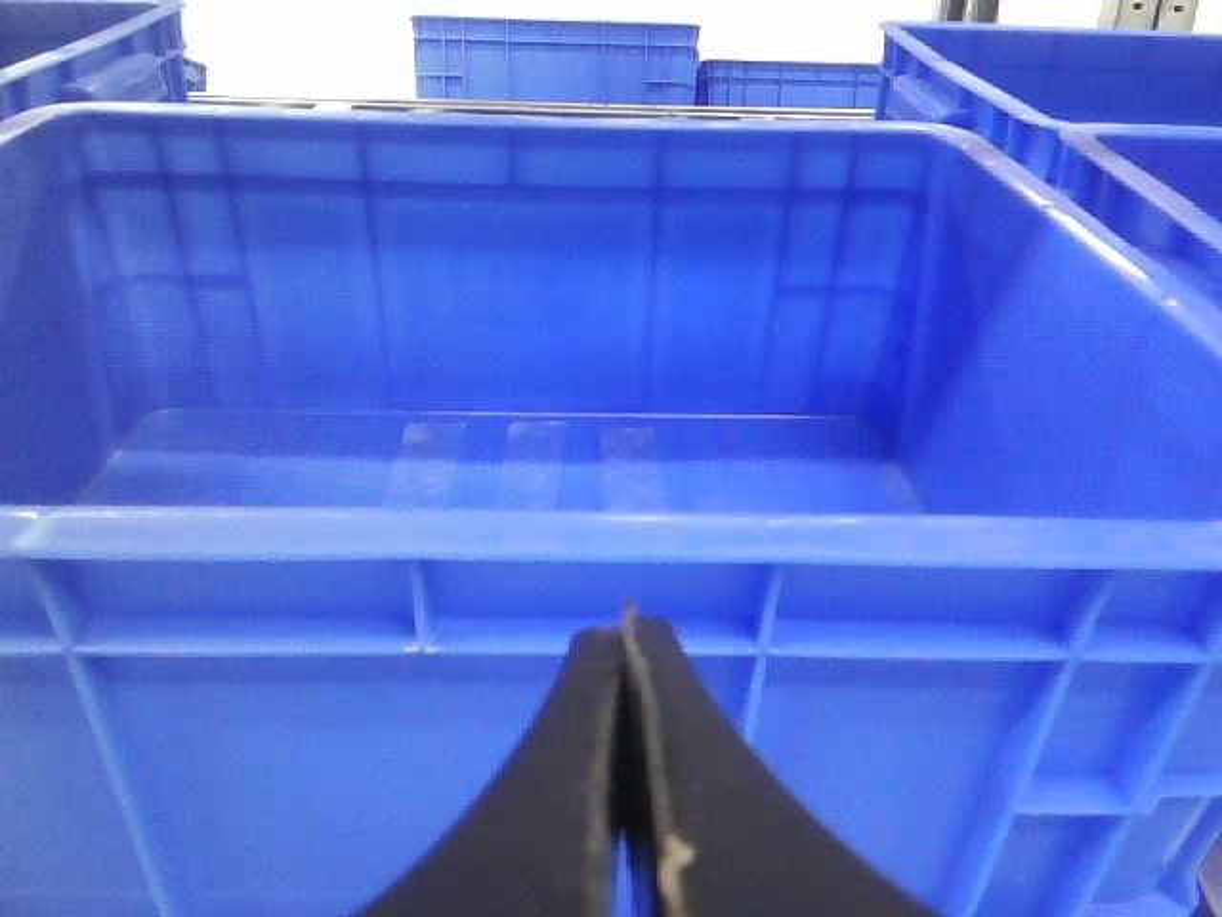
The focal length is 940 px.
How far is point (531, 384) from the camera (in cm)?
50.8
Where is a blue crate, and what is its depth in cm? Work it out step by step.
Location: (468, 58)
Endpoints: (417, 56), (696, 66)
Span in the image = √((696 - 417)² + (66 - 56)²) = 279 px
Physical span ≈ 42.4 cm
Depth = focal length × physical span / span in the image = 940 × 42.4 / 279 = 142.9 cm
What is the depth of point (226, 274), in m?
0.469
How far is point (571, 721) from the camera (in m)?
0.088
